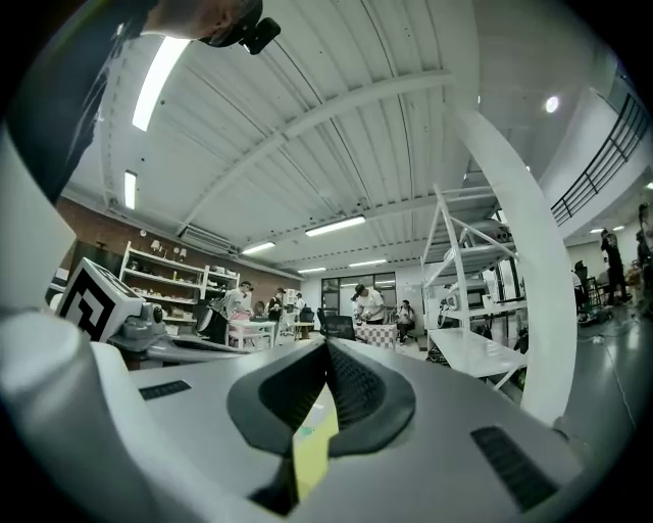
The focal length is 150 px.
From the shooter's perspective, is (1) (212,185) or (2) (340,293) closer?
(1) (212,185)

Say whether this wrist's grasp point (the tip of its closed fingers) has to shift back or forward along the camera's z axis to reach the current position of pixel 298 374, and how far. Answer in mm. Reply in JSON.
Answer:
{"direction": "back", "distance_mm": 33}

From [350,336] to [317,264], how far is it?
10.776ft

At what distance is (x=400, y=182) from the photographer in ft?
6.93

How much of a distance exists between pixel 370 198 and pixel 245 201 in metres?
2.29

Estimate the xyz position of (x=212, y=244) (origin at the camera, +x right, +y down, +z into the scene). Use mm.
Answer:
(-3024, -472, 3526)

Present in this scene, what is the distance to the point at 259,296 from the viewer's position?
16.781ft

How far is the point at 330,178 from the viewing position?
212.7 centimetres

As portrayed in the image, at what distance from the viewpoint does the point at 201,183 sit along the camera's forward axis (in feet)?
6.50

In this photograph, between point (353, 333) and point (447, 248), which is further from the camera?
point (353, 333)

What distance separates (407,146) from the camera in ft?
4.96

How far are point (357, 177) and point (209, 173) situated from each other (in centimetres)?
227.1

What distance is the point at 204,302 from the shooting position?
2.94 meters

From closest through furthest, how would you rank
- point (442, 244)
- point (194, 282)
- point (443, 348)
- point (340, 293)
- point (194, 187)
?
point (443, 348) < point (442, 244) < point (194, 187) < point (194, 282) < point (340, 293)

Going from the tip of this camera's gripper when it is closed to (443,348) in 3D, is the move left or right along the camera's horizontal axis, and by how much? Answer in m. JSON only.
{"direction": "right", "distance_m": 1.216}

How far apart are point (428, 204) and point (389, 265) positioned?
327.5cm

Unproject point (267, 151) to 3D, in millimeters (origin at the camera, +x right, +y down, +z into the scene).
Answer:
(-655, -1228, 1433)

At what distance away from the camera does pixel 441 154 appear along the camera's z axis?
1.51 m

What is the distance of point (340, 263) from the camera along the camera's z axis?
5.07 m

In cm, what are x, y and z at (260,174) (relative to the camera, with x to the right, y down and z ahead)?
(-98.0, -130.6, 199.7)

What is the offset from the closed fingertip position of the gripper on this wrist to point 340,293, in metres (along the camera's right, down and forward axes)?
(0.460, 1.008, 5.039)

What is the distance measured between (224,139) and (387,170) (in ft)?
7.15

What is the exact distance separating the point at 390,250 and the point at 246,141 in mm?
4369

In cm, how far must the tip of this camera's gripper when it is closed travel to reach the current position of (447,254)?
197.7

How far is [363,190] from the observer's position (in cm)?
235.3

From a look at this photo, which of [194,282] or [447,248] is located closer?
[447,248]

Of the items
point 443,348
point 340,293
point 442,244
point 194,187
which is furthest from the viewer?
point 340,293
